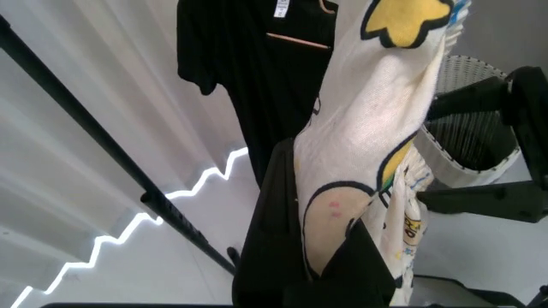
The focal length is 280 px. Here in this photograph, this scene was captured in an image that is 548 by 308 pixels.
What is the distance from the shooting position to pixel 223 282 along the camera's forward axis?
1127 mm

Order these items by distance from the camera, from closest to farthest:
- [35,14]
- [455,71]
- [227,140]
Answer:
1. [35,14]
2. [455,71]
3. [227,140]

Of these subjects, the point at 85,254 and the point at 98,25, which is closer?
the point at 98,25

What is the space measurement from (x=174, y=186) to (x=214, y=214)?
0.24 metres

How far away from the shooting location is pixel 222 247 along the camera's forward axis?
1220mm

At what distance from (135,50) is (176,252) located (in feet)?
2.80

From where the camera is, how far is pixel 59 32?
684 mm

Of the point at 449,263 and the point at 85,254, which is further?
the point at 85,254

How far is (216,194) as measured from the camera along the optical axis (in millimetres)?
1390

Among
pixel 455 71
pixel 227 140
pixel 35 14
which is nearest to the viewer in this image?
pixel 35 14

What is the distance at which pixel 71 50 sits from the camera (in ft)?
2.38

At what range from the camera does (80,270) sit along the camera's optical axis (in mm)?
1226

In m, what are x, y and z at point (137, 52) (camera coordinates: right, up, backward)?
(-0.412, 0.313, -0.835)

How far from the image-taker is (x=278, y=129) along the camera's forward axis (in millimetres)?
648

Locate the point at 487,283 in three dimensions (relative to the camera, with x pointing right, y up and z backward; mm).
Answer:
(627, -375, -803)

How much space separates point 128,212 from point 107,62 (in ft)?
2.59

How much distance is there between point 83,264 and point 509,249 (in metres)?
1.65

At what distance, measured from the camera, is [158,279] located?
1166 millimetres

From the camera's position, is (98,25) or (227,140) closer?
(98,25)

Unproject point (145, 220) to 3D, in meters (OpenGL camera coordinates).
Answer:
(-0.617, -0.316, -1.339)

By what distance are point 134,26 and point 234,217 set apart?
867 mm

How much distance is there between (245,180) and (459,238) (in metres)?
0.92

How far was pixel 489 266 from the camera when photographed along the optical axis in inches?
32.60
